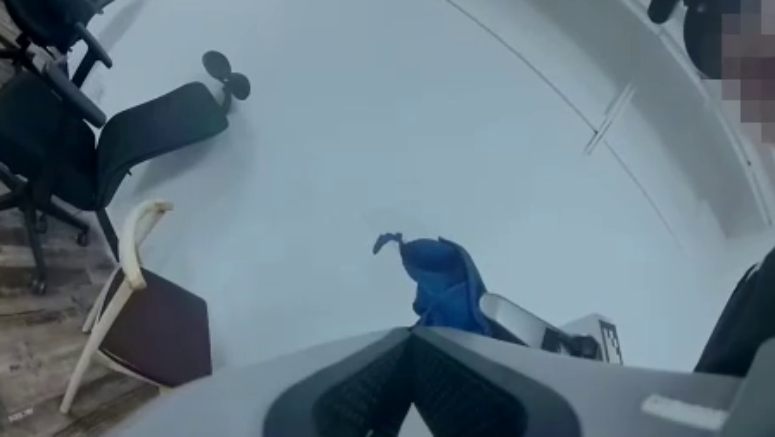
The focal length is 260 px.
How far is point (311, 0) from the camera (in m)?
1.145
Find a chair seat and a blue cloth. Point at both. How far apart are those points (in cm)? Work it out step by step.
Chair seat: pixel (171, 325), depth ≈ 59.5 cm
Blue cloth: pixel (442, 270), depth ≈ 20.1 cm
Offset in the image plane ≈ 79.6 cm
Depth offset = 59.5 - 20.1 = 39.4 cm
Total distance = √(offset in the image plane² + depth offset²) = √(79.6² + 39.4²) = 88.8 cm
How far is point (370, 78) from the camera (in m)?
1.083
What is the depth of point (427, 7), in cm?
116.3
